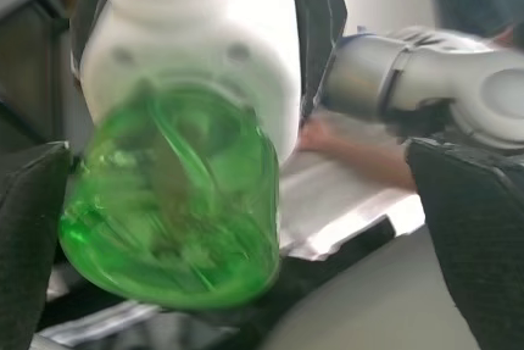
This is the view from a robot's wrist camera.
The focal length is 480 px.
Would you mind estimating how wide the green bottle is in centimetres? Approx. 3.9 centimeters
